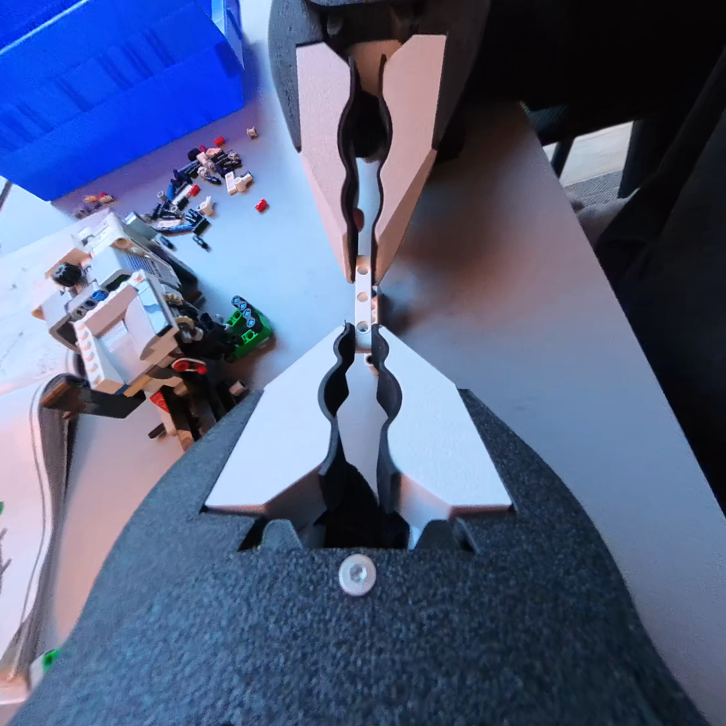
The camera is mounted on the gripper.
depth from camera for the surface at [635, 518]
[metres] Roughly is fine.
In this image, the depth of the surface at [635, 518] is roughly 0.12 metres.
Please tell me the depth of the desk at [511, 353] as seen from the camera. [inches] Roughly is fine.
Along the camera's viewing axis, the desk at [511, 353] is 6 inches out.
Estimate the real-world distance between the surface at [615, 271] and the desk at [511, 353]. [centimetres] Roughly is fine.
Straight-line distance, the surface at [615, 271] to the desk at [511, 353]: 16 centimetres.
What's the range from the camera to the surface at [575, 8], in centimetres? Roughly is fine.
The surface at [575, 8] lies at roughly 18 centimetres from the camera.
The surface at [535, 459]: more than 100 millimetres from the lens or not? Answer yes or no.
no
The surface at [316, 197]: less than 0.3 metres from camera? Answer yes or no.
yes
